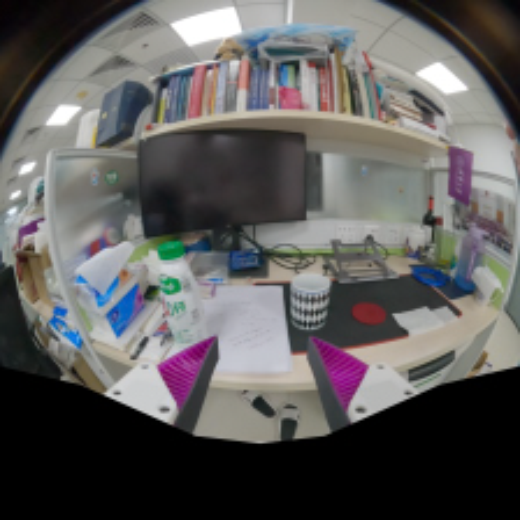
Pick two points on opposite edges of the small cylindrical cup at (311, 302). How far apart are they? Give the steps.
Actual span ~ 7.4 cm
Opposite edges: (291, 302), (328, 302)
Apparent span = 328 - 291 = 37 px
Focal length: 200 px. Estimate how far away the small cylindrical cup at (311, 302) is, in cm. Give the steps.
Depth = focal length * actual span / apparent span = 200 * 7.4 / 37 = 40.0 cm
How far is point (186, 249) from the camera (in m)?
0.698
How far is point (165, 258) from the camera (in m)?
0.267
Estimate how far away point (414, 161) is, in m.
0.637
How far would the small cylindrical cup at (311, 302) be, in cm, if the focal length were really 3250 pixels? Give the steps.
Depth = focal length * actual span / apparent span = 3250 * 7.4 / 37 = 650.0 cm
